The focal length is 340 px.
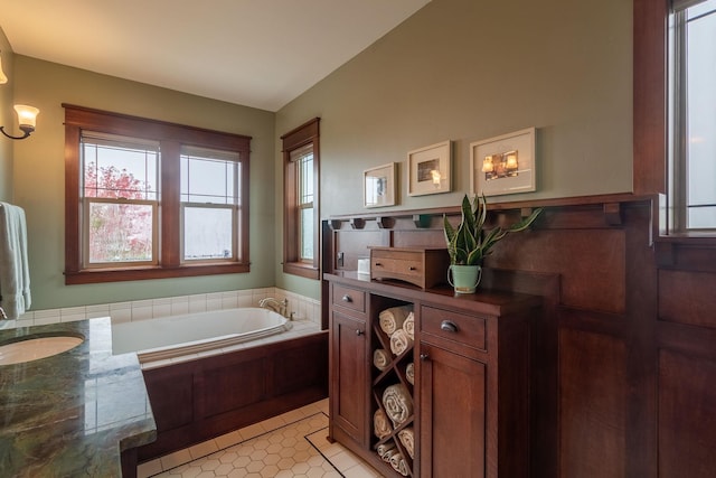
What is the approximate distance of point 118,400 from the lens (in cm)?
102

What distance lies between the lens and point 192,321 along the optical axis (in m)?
3.27

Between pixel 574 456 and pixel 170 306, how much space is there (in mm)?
3263

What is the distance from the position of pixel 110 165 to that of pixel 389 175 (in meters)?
2.57

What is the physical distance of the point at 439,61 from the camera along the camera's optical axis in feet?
6.46

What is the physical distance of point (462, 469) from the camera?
1369mm

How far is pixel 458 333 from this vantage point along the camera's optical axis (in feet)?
4.53

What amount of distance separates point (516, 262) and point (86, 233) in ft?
11.1

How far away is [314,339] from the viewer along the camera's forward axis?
275 centimetres

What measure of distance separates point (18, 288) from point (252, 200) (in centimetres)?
213

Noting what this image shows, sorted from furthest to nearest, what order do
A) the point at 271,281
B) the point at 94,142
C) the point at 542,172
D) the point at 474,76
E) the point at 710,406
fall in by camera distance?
the point at 271,281, the point at 94,142, the point at 474,76, the point at 542,172, the point at 710,406

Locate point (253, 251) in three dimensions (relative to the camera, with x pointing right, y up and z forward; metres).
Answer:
(-1.15, -0.14, 3.75)

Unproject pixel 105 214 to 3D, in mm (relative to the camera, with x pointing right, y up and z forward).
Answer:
(-2251, 220, 3041)

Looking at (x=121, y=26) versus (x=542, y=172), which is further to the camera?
(x=121, y=26)

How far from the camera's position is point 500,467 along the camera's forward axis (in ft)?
4.14

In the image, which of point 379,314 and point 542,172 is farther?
point 379,314

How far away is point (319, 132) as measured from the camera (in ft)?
10.1

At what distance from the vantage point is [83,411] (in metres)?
0.96

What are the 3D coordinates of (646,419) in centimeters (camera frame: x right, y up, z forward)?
(101, -63, 120)

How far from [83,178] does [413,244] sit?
2.90 m

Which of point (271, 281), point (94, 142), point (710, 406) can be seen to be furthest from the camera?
point (271, 281)

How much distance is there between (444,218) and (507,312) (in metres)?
0.52

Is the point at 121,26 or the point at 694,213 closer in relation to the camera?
the point at 694,213
